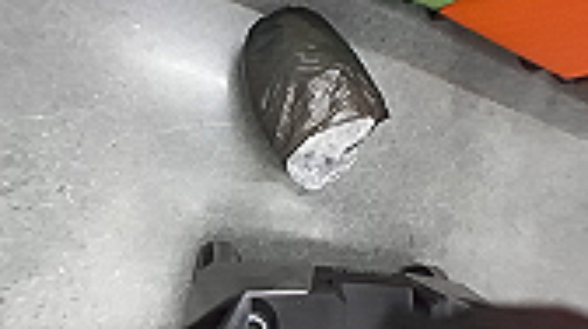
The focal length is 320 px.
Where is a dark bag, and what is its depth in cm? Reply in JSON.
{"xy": [306, 89], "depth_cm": 60.1}
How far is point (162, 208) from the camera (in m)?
0.706
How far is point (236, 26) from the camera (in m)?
0.763
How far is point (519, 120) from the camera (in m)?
1.162
